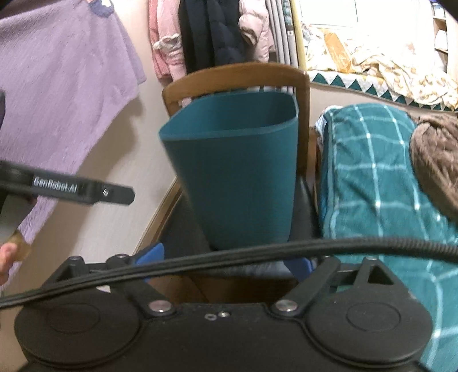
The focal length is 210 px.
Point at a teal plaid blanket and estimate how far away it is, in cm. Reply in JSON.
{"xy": [371, 194], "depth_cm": 36.4}
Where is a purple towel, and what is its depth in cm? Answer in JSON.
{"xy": [70, 65], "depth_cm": 43.9}
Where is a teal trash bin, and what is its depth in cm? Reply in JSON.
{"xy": [231, 146], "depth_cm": 26.9}
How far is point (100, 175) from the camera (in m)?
0.781
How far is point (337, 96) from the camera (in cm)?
131.4
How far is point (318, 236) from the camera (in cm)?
46.0
